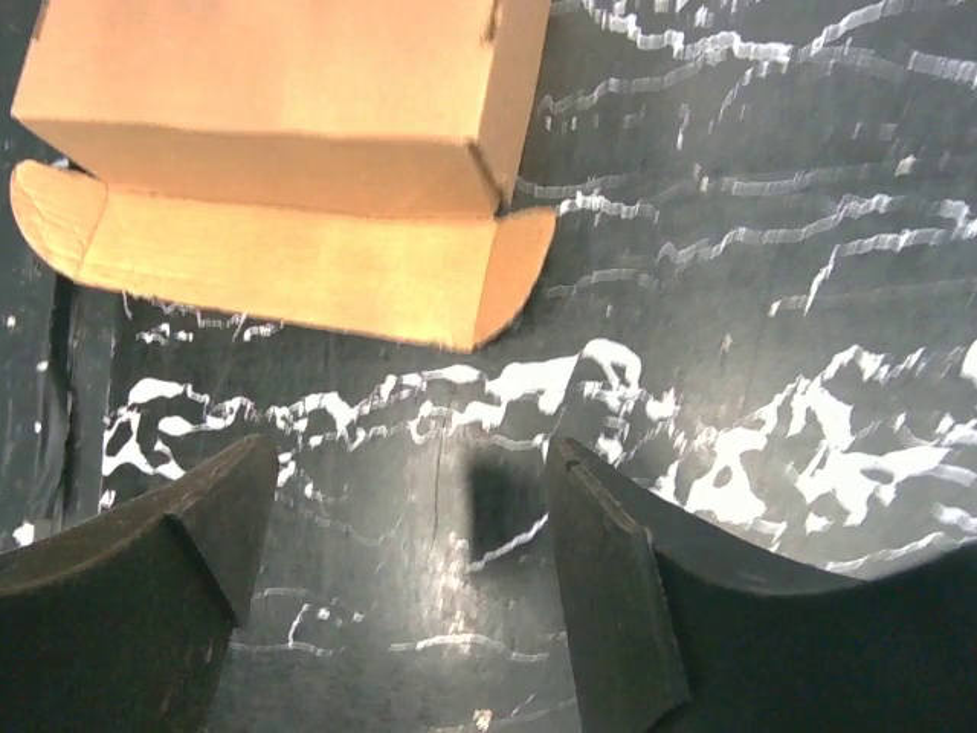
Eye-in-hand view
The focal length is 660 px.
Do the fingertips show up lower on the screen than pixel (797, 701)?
No.
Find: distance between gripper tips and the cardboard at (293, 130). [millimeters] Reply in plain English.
The gap is 115 millimeters.
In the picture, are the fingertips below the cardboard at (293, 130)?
Yes.
